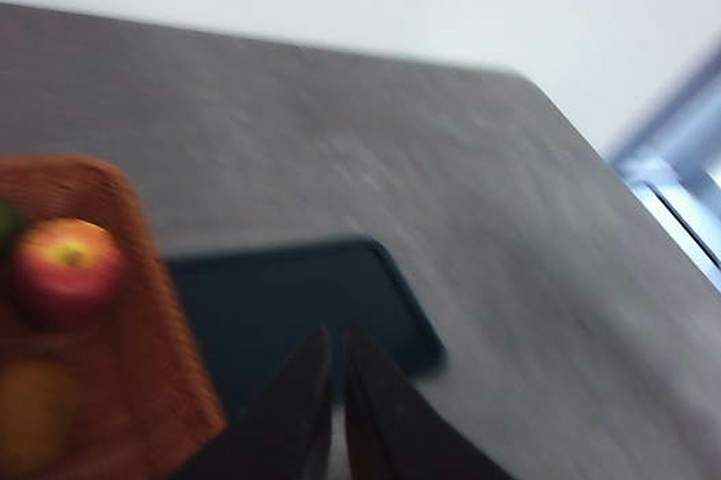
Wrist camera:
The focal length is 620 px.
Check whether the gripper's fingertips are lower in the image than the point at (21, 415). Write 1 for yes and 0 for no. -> 0
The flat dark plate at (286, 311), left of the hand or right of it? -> left
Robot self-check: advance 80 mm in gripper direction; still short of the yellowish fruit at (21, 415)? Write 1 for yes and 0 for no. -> 1
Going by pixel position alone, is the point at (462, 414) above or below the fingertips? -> below
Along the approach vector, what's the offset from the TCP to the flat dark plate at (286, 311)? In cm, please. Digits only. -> 38.3
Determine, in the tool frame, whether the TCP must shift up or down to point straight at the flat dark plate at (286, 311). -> down
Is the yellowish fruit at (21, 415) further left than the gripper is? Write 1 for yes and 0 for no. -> 1
